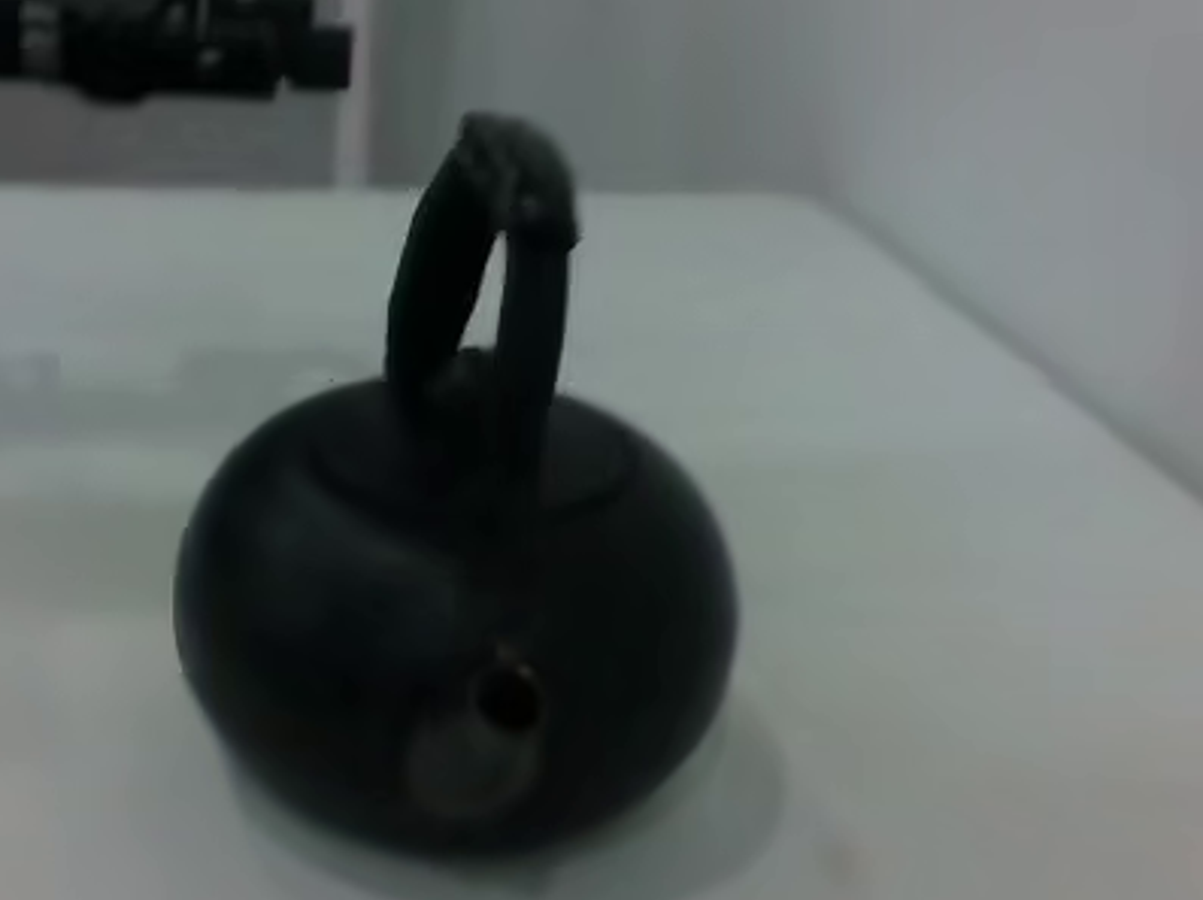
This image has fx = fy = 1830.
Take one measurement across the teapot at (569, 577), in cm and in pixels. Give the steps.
True size ≈ 11.2 cm
Edge pixels: (315, 398), (726, 688)
Size in pixels = √((726 - 315)² + (688 - 398)²) = 503 px
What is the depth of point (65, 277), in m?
0.688
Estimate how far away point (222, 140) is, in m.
1.168
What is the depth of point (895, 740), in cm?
46.5
